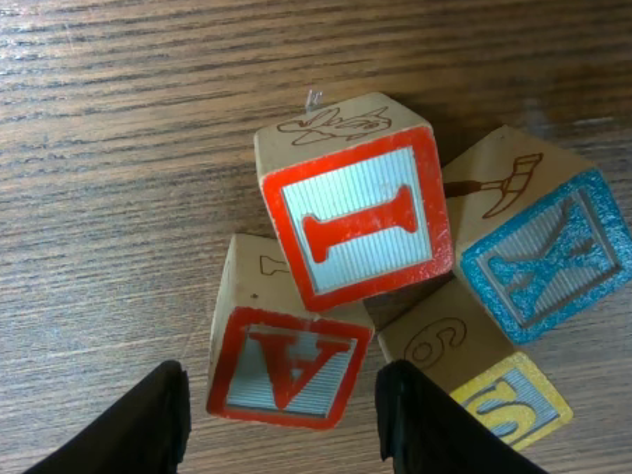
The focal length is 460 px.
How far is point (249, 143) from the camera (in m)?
0.103
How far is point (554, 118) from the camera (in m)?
0.107
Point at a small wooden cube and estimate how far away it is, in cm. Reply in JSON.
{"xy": [347, 158], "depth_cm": 7.4}
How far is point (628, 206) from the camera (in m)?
0.119
